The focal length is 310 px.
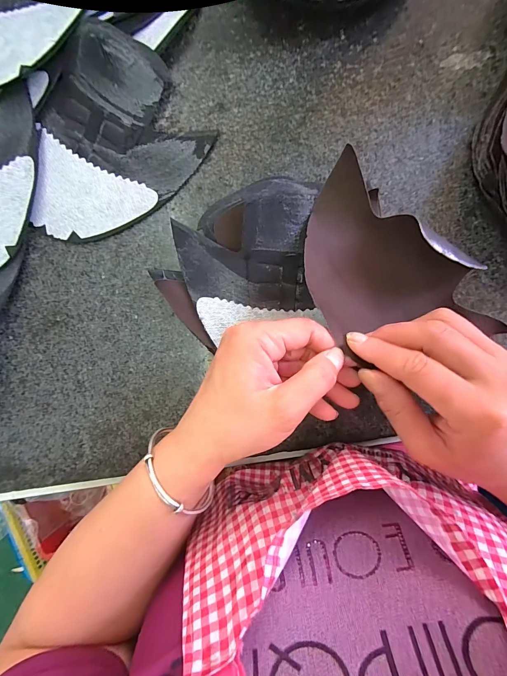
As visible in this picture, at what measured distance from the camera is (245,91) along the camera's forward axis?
0.27 metres

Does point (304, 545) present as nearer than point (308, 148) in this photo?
Yes

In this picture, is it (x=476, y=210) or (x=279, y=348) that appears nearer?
(x=279, y=348)

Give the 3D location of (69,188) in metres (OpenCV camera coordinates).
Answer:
(-0.163, -0.133, 0.275)

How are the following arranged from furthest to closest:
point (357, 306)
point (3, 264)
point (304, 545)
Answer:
point (3, 264) > point (357, 306) > point (304, 545)

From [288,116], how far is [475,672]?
1.225 ft

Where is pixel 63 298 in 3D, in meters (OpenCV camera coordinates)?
(-0.177, -0.037, 0.289)

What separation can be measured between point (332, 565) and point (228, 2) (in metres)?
0.43

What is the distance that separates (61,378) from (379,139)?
35.7 cm

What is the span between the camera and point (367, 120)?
0.862ft

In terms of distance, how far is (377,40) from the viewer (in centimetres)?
25.7

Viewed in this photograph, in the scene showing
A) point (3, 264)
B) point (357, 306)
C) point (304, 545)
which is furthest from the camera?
point (3, 264)

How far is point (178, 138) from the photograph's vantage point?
10.57 inches

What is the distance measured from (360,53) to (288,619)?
0.41 metres

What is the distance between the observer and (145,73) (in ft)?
0.84

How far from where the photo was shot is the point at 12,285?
28.6 centimetres

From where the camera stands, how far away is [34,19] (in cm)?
25.4

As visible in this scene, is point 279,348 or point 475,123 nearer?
point 279,348

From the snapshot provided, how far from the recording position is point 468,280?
26.9cm

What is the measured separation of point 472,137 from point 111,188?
309 millimetres

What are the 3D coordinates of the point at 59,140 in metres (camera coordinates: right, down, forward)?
(-0.170, -0.173, 0.272)

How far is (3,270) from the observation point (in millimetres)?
283

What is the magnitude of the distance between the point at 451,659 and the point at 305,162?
0.33m
